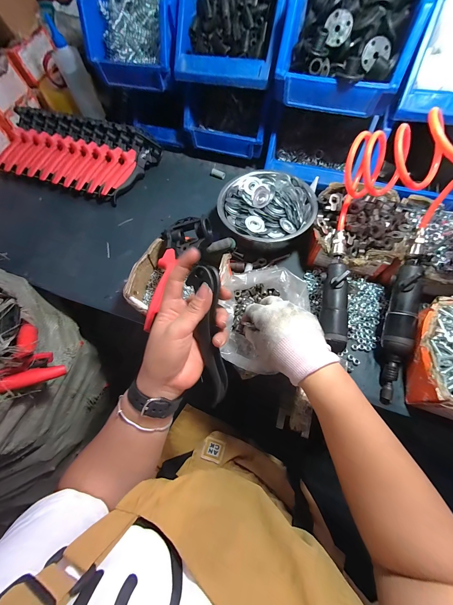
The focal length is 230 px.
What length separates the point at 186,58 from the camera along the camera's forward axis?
1.502 ft

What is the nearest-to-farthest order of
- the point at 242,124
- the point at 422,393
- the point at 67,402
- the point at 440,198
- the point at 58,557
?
the point at 58,557, the point at 422,393, the point at 440,198, the point at 67,402, the point at 242,124

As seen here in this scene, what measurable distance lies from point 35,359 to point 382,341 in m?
0.543

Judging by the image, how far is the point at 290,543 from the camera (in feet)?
0.725

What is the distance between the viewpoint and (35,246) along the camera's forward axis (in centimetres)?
49.3

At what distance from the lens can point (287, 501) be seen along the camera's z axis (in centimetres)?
34.3

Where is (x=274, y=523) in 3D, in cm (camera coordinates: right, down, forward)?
(5.0, 22.9, 24.2)

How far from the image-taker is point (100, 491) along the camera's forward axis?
26.3cm

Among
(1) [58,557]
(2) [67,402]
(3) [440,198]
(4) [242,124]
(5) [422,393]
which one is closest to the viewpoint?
(1) [58,557]

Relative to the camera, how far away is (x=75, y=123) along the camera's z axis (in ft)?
1.947

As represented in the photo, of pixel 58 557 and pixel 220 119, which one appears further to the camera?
pixel 220 119

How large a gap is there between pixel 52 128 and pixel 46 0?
0.359 m

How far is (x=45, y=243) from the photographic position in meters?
0.500

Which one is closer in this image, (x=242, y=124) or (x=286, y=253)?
(x=286, y=253)

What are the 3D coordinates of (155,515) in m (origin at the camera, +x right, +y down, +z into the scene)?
(-0.063, 0.191, 0.208)

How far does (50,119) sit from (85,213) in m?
0.309

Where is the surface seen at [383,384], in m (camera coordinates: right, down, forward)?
(0.243, 0.126, 0.360)

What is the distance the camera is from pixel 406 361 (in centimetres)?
37.0

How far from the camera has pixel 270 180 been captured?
467mm

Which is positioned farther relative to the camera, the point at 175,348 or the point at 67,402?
the point at 67,402

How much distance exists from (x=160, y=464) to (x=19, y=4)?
1.113 m

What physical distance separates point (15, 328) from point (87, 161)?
1.544 ft

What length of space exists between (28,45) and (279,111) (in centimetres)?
69.6
